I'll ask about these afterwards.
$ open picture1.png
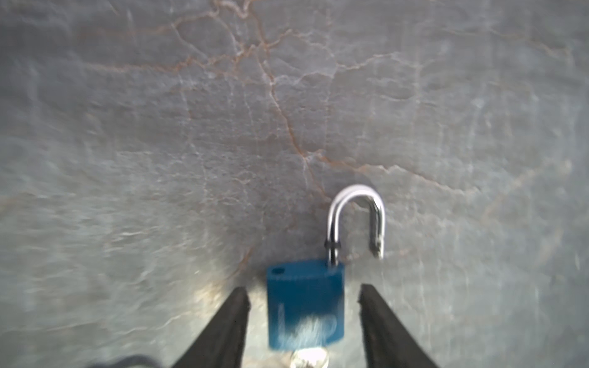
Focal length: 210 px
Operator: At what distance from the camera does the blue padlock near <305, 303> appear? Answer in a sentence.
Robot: From the viewpoint of this photo, the blue padlock near <305, 303> is 9.7 centimetres away.
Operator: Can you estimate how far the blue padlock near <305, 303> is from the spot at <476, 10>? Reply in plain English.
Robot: Straight-line distance, the spot at <476, 10> to the blue padlock near <305, 303>: 15.7 centimetres.
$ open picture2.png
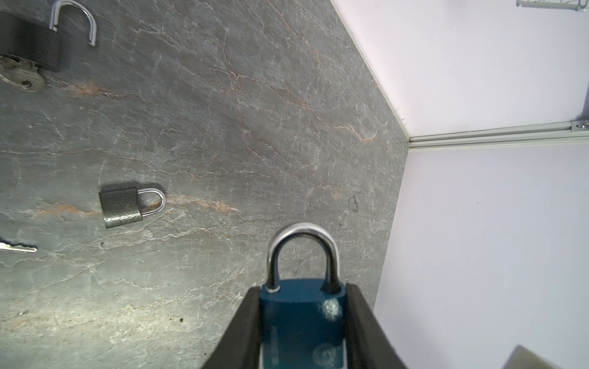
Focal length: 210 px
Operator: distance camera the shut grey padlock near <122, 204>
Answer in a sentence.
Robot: In camera coordinates, the shut grey padlock near <122, 204> has a depth of 19.5 centimetres.
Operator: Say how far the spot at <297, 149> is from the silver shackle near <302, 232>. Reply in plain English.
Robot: Straight-line distance, the spot at <297, 149> to the silver shackle near <302, 232>: 28.0 centimetres.
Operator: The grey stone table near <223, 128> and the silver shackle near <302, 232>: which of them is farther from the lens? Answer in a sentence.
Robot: Between the grey stone table near <223, 128> and the silver shackle near <302, 232>, the more distant from the lens is the grey stone table.
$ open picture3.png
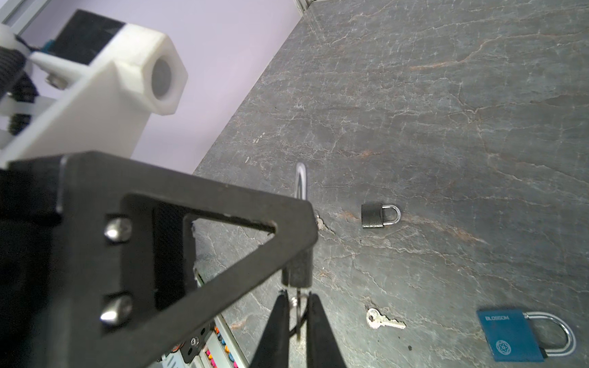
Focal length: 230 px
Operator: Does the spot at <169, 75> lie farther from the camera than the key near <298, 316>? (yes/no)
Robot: Yes
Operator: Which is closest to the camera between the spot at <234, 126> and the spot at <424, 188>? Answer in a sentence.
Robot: In the comparison between the spot at <234, 126> and the spot at <424, 188>, the closer to the camera is the spot at <424, 188>.
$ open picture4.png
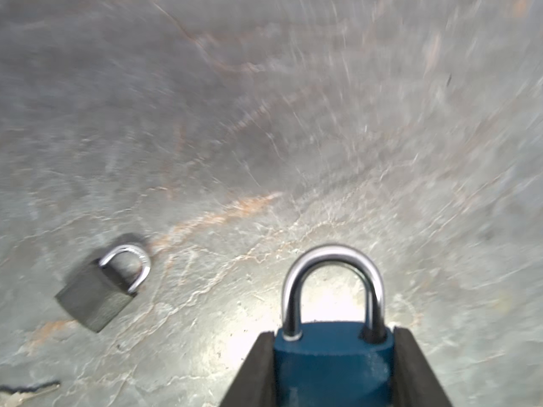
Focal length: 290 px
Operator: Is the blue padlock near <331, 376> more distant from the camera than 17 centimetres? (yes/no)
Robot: No
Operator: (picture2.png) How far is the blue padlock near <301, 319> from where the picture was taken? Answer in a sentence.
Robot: From where the picture was taken, the blue padlock near <301, 319> is about 8.2 centimetres away.
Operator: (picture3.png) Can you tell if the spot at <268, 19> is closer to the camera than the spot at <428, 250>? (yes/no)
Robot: No
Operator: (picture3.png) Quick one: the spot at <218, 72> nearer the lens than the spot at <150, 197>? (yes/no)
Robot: No
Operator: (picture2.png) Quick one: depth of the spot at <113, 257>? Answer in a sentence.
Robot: From where the picture was taken, the spot at <113, 257> is about 20.2 centimetres away.
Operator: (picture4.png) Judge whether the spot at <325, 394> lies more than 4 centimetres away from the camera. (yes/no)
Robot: Yes
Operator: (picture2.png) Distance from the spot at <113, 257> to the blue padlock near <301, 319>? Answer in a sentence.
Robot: The vector from the blue padlock near <301, 319> to the spot at <113, 257> has a length of 22.0 centimetres.
